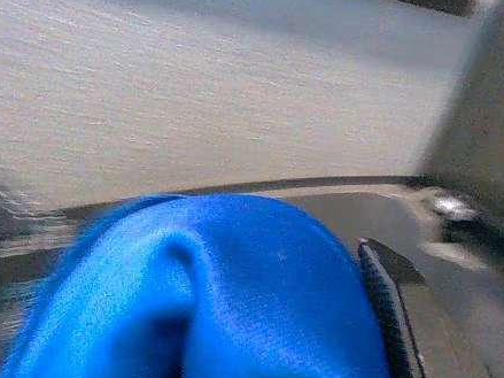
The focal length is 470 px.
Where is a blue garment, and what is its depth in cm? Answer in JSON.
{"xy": [247, 326], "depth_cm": 6.2}
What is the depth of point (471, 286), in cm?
31.4
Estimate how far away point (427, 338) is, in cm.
7.2
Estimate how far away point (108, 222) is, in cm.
8.3
